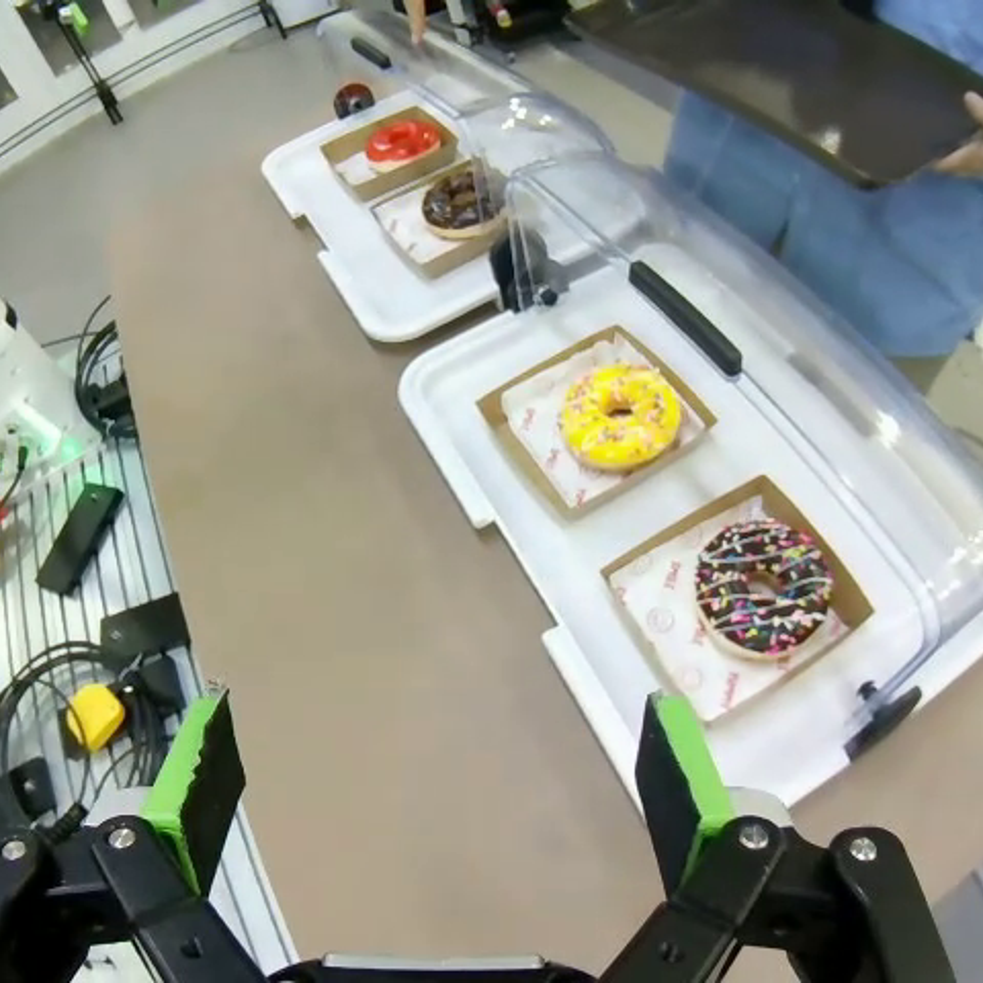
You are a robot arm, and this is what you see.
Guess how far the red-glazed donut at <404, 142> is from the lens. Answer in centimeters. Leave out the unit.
82.4
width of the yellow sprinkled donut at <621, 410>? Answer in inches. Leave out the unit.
3.6
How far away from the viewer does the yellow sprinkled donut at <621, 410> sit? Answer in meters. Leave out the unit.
0.563
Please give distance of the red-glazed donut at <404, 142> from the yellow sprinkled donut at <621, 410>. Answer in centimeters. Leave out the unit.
48.1
